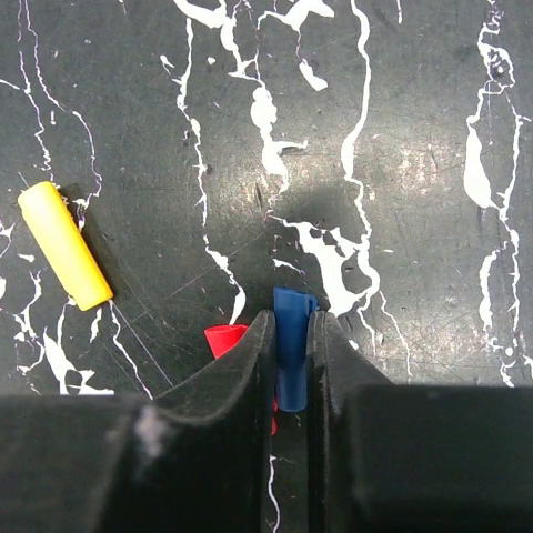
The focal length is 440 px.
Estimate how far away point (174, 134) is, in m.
0.144
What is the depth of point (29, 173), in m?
0.144
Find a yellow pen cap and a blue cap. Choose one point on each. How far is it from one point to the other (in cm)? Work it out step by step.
Yellow pen cap: at (50, 222), depth ~ 13.6 cm
Blue cap: at (294, 305), depth ~ 14.5 cm
Offset across the image ~ 8.1 cm
Depth offset = 14.5 - 13.6 = 0.9 cm
Total distance = sqrt(offset across the image**2 + depth offset**2) = sqrt(8.1**2 + 0.9**2) = 8.1 cm
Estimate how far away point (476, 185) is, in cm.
14.9
